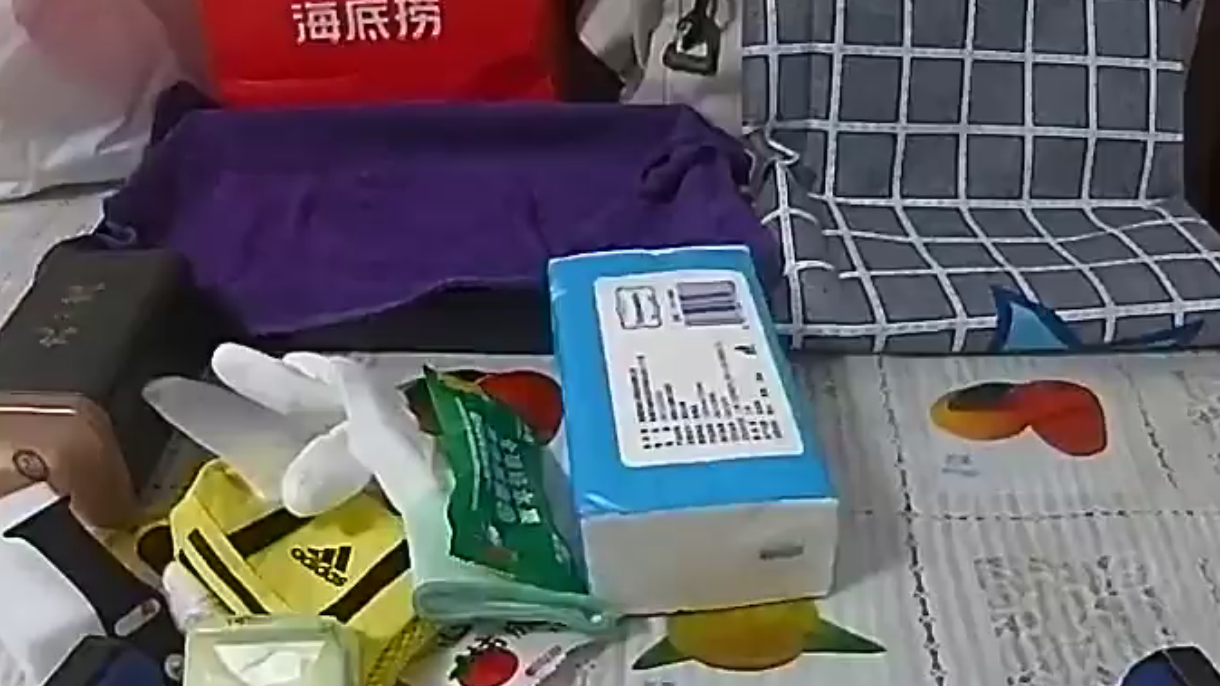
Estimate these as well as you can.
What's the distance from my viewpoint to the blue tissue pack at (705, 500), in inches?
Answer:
14.5 in
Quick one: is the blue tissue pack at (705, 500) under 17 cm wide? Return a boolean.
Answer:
true
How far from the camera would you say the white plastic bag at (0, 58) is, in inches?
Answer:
22.8 in
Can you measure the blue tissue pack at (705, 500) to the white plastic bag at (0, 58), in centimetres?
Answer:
50.7 cm
